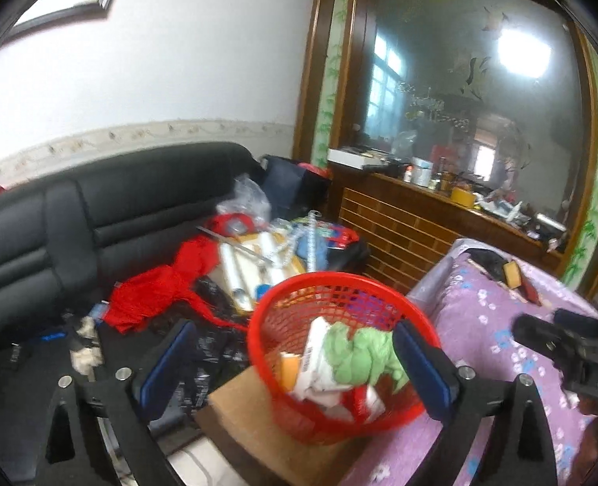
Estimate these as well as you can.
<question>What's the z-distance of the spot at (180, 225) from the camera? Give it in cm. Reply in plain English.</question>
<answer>The distance from the camera to the spot at (180, 225) is 87.1 centimeters.</answer>
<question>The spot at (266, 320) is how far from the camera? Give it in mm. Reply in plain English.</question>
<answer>In this image, the depth of the spot at (266, 320) is roughly 240 millimeters.</answer>
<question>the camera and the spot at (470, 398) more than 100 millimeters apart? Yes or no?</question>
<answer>No.</answer>
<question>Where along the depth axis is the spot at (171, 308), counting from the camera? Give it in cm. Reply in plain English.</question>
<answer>Measured from the camera, the spot at (171, 308) is 65.4 centimeters away.</answer>
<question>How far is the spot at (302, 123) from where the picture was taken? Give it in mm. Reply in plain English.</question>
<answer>In camera coordinates, the spot at (302, 123) has a depth of 1230 millimeters.</answer>
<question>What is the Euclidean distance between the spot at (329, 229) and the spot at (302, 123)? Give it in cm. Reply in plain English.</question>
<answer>The actual distance between the spot at (329, 229) and the spot at (302, 123) is close to 64.4 centimeters.</answer>
